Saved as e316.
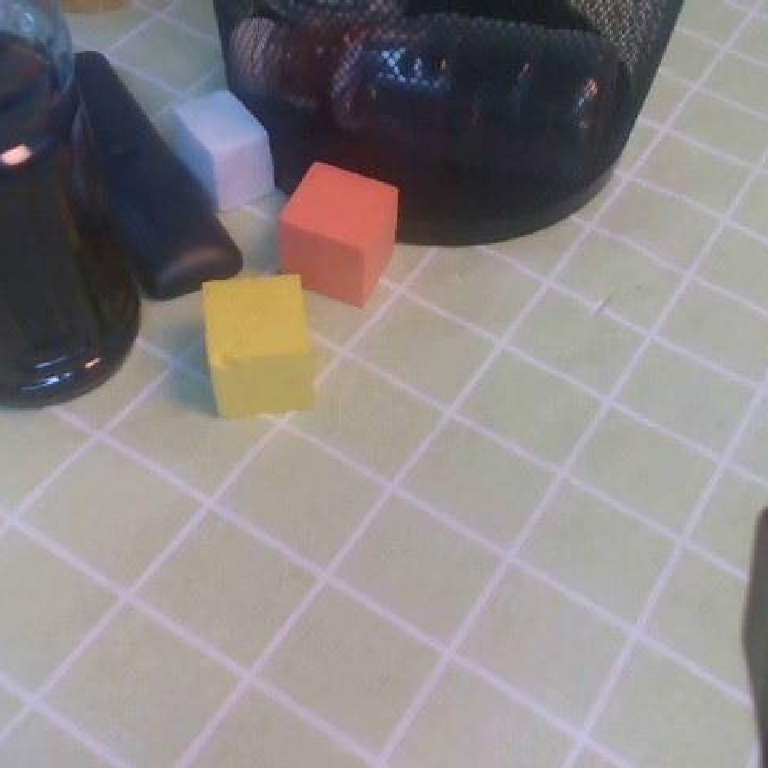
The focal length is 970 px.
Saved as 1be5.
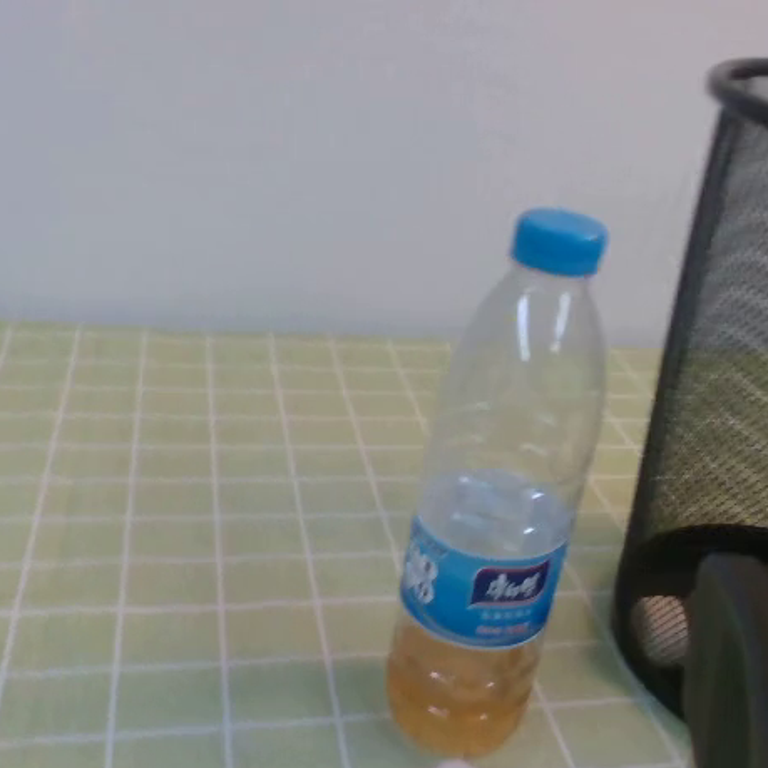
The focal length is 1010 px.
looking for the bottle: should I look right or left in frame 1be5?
right
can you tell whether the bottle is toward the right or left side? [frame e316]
left
